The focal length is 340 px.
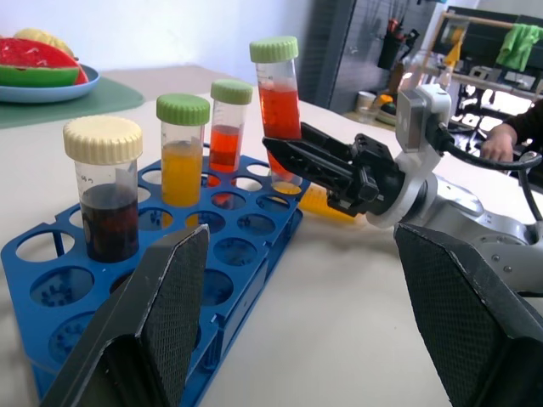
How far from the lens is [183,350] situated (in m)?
0.079

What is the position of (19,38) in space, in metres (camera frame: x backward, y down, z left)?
(-0.506, -0.253, 0.386)

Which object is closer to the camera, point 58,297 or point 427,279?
point 427,279

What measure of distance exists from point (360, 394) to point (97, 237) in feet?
0.565

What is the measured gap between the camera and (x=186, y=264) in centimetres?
8.4

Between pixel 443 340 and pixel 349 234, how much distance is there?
253mm

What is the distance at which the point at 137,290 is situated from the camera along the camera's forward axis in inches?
2.57

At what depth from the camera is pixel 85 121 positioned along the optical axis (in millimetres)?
162

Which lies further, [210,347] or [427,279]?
[210,347]

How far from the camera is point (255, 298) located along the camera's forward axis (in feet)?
0.769

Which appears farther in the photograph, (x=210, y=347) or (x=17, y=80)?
(x=17, y=80)

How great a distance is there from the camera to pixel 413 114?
23.4cm

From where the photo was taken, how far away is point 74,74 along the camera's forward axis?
491mm

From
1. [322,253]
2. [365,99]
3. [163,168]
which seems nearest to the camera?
[163,168]

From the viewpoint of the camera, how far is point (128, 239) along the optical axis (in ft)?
0.597

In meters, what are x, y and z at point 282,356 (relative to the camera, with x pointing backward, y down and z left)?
(-0.205, 0.095, -0.007)

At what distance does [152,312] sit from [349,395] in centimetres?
17.2

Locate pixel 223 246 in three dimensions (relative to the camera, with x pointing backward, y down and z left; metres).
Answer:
(-0.220, 0.028, 0.031)

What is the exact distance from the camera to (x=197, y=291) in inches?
3.71

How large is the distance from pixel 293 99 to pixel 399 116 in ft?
0.275

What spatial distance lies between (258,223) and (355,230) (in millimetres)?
130

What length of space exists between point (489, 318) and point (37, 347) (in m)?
0.157

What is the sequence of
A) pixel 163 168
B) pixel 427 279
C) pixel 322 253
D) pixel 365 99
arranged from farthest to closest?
pixel 365 99, pixel 322 253, pixel 163 168, pixel 427 279
